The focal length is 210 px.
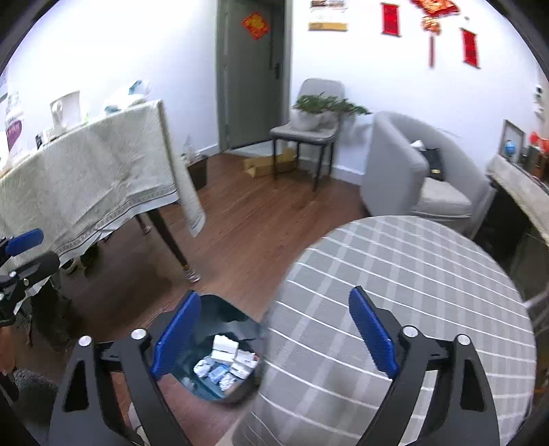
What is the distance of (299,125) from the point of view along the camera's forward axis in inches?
50.07

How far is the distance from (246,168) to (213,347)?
1525mm

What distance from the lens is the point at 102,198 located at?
376 mm

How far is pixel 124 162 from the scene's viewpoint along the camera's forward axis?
1.313 feet

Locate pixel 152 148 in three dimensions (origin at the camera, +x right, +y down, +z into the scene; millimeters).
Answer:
(-308, -210, 440)

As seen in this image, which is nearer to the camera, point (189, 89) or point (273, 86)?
point (189, 89)

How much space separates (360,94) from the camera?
1.215 metres

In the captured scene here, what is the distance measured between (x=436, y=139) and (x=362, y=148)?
24.08 inches

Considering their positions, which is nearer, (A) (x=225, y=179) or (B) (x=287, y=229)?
(B) (x=287, y=229)

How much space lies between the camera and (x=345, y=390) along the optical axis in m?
0.141

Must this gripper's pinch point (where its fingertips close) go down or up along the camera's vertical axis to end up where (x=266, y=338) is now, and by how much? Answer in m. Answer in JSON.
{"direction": "down", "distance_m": 0.071}

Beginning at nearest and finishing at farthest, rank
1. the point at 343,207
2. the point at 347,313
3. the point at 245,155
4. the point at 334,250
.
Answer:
the point at 347,313 < the point at 334,250 < the point at 343,207 < the point at 245,155

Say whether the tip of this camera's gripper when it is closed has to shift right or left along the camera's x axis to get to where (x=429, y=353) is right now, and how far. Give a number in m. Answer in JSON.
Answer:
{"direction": "right", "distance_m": 0.057}

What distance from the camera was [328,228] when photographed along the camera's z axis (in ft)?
3.838

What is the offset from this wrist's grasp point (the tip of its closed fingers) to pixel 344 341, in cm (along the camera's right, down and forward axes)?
(6.9, 7.4, 5.2)

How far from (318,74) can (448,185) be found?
122.7 cm

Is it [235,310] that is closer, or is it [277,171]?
[235,310]

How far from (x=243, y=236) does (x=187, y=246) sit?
30.4 centimetres

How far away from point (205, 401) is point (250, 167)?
171.4cm

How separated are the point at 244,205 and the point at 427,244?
1.156 metres

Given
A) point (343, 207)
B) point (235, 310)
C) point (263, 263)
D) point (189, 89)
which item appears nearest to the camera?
point (235, 310)

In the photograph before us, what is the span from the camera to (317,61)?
47.64 inches

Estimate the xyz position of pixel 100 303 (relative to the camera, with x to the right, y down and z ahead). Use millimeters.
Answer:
(-823, 340, 700)

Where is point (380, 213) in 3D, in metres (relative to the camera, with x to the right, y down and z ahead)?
(0.544, -0.091, 0.982)

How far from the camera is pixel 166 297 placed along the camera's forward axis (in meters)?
0.782

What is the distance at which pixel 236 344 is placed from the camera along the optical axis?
0.596 meters

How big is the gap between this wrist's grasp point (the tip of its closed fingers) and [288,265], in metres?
0.832
